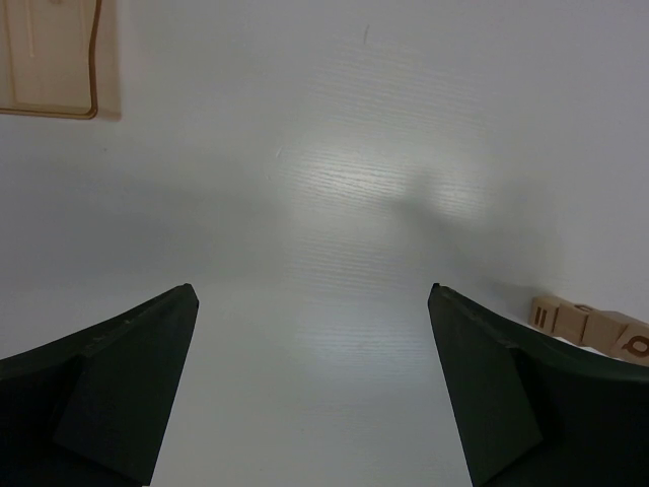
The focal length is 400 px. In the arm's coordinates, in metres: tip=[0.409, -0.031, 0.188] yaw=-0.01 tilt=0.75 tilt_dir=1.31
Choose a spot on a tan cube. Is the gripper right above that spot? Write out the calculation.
Tan cube: pixel (604, 325)
Spot straight below the gripper: (270, 234)
Offset right in the picture ≈ 0.263 m
Offset up in the picture ≈ -0.076 m
Picture right, in the arm's axes = (cos(yaw), sin(yaw)) = (cos(-0.01), sin(-0.01)) = (1.000, -0.010)
Picture up, in the arm's axes = (-sin(yaw), cos(yaw)) = (0.010, 1.000)
Move = offset right × picture right + offset up × picture up = 0.263 × (1.000, -0.010) + (-0.076) × (0.010, 1.000) = (0.262, -0.079) m
New position = tip + move = (0.409, -0.031) + (0.262, -0.079) = (0.671, -0.110) m
Distance to move = √(0.262² + (-0.079)²) = 0.274 m
Lined up (within 0.02 m)? 0.274 ≥ 0.02, so no
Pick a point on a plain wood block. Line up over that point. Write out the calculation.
Plain wood block: pixel (544, 304)
Spot straight below the gripper: (270, 234)
Offset right in the picture ≈ 0.259 m
Offset up in the picture ≈ -0.077 m
Picture right, in the arm's axes = (cos(yaw), sin(yaw)) = (cos(-0.01), sin(-0.01)) = (1.000, -0.010)
Picture up, in the arm's axes = (-sin(yaw), cos(yaw)) = (0.010, 1.000)
Move = offset right × picture right + offset up × picture up = 0.259 × (1.000, -0.010) + (-0.077) × (0.010, 1.000) = (0.258, -0.080) m
New position = tip + move = (0.409, -0.031) + (0.258, -0.080) = (0.667, -0.111) m
Distance to move = √(0.258² + (-0.080)²) = 0.270 m
Lined up already (within 0.02 m)? 0.270 ≥ 0.02, so no
